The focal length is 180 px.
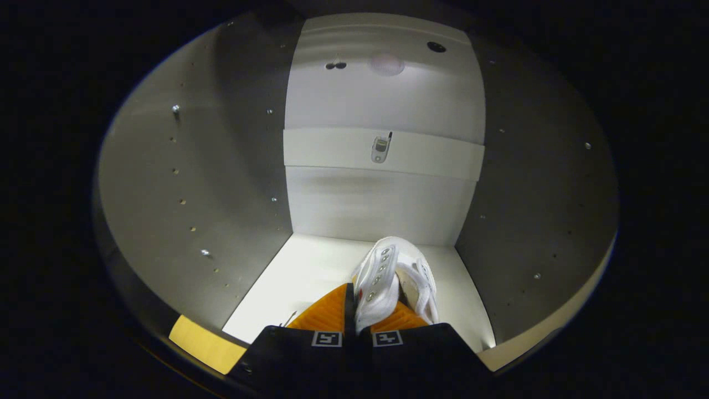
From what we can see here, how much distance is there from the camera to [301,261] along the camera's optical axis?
28.0 centimetres

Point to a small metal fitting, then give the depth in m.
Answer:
(380, 149), 0.263 m

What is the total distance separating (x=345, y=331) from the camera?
7.3 cm

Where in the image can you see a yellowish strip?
(205, 343)

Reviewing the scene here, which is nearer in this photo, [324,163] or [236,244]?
[236,244]

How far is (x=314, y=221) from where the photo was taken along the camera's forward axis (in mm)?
339

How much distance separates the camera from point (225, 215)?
6.42 inches

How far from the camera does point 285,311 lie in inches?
7.13

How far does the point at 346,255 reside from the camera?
0.992 ft

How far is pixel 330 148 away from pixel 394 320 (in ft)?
0.875

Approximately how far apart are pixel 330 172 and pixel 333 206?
0.071 metres

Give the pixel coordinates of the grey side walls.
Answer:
(183, 183)

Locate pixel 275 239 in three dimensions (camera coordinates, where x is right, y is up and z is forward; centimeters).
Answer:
(-14.5, -6.5, 28.6)

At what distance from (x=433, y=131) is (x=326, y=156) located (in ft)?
0.576

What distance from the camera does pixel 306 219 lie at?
0.338 meters

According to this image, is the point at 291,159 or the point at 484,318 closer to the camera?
the point at 484,318

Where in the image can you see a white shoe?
(390, 274)

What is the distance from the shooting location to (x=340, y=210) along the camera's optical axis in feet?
1.049

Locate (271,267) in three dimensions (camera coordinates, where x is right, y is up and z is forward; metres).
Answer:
(-0.144, -0.114, 0.255)

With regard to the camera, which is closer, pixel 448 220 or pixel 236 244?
pixel 236 244

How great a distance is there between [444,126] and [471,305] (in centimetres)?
31.3
